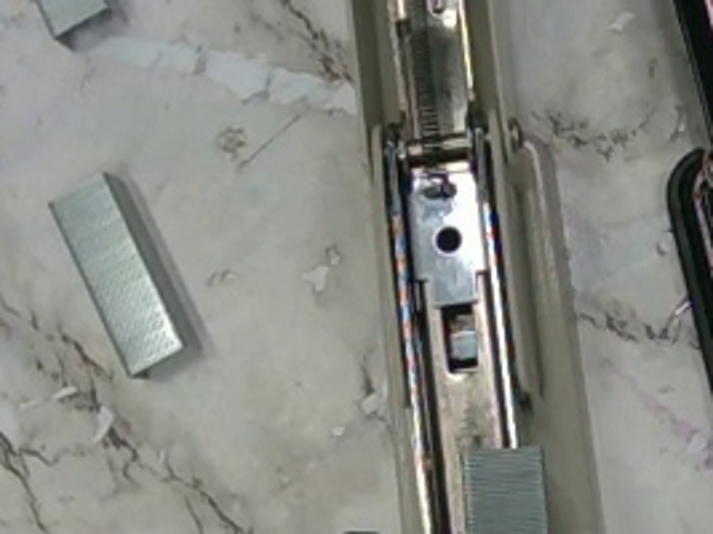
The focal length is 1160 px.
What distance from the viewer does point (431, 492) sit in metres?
0.181

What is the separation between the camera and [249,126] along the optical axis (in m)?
0.225

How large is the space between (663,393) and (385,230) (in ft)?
0.182

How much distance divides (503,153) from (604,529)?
0.220 feet

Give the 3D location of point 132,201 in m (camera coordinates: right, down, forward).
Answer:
(-0.041, -0.012, 0.229)

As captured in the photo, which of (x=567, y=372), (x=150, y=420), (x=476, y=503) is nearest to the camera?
(x=476, y=503)

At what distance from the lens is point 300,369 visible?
215 millimetres

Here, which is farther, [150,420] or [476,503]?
[150,420]

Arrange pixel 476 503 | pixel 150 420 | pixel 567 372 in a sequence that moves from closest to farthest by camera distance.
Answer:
pixel 476 503 < pixel 567 372 < pixel 150 420

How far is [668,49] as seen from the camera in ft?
0.675

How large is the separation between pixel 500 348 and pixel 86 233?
84 millimetres

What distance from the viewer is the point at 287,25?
0.226m

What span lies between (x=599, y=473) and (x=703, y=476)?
0.71 inches

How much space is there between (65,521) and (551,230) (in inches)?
4.17

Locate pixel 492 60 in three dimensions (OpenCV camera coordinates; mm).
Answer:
(23, -33, 193)

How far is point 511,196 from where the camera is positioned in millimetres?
191

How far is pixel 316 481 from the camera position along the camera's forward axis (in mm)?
211

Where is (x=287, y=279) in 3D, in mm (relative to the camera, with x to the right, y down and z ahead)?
(-12, 3, 218)

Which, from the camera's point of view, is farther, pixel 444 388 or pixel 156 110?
pixel 156 110

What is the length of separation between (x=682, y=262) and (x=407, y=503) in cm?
6.2

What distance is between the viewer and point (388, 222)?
0.192 metres

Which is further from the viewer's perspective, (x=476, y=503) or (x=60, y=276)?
(x=60, y=276)

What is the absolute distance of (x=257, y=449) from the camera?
0.705ft
